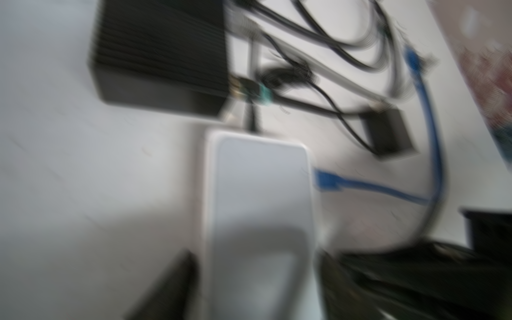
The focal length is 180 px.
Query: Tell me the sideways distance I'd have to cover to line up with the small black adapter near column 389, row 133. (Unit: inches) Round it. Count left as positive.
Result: -6
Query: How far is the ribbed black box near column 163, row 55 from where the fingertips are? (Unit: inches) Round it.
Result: 4
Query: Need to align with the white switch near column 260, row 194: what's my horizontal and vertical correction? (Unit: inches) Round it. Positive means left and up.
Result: [0, 1]
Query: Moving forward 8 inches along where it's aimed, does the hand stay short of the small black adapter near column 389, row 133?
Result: No
